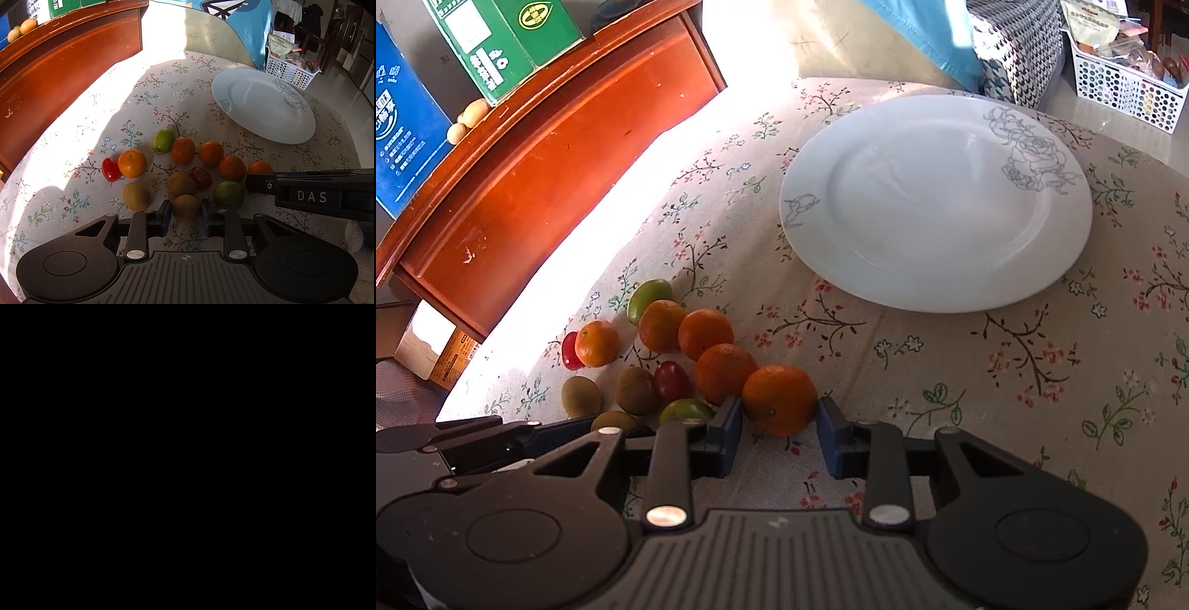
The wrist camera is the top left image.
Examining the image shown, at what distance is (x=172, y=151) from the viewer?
0.193 meters

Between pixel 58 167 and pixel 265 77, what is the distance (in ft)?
1.356

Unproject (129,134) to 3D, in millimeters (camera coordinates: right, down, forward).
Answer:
(-80, -36, 227)

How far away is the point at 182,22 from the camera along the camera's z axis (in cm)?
32.6

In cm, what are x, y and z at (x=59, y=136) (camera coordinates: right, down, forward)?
(-20.5, -4.0, 22.1)

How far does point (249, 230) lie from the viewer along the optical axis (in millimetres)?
91

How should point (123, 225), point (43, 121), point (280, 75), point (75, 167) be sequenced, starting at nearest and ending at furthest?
point (123, 225), point (75, 167), point (43, 121), point (280, 75)

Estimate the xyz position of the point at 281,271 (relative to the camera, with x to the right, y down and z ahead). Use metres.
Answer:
(0.033, 0.039, 0.046)

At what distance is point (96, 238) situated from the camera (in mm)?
67

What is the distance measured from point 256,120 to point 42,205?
1.069 ft

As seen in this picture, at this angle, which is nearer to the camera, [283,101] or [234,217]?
[234,217]

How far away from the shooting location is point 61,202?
0.165 m

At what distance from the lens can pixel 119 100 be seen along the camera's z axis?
0.273 m

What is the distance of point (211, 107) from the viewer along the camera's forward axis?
26.9 cm

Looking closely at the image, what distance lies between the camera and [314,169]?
214 mm

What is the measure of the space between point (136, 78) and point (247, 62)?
25.7 centimetres

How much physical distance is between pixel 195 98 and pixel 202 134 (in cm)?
8.2

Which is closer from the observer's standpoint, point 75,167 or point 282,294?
point 282,294

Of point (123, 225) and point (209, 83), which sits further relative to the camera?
point (209, 83)

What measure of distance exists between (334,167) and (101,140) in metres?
0.370

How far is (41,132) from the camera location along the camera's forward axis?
226 millimetres

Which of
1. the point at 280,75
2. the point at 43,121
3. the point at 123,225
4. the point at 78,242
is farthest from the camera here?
the point at 280,75

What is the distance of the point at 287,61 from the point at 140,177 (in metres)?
1.249
